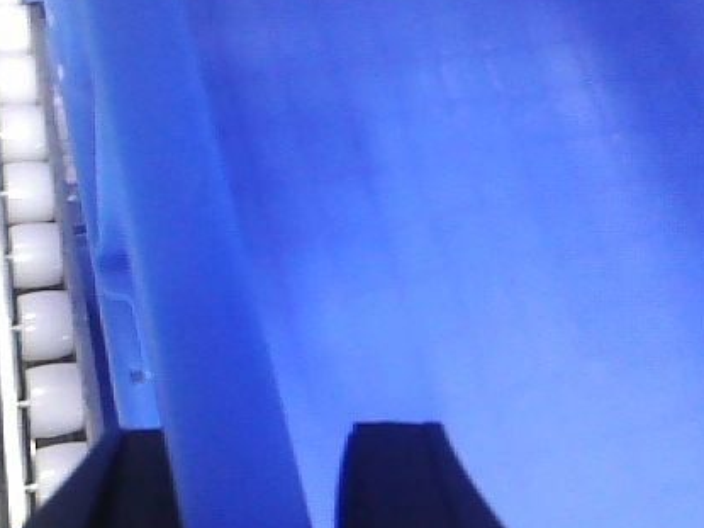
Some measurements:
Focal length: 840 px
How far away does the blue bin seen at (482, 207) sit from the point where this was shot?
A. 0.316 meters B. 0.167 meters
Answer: A. 0.316 meters
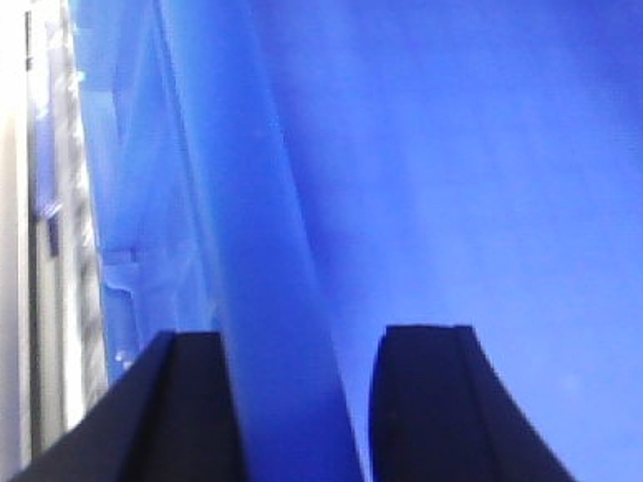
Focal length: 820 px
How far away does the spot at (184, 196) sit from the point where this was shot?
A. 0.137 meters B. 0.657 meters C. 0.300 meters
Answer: A. 0.137 meters
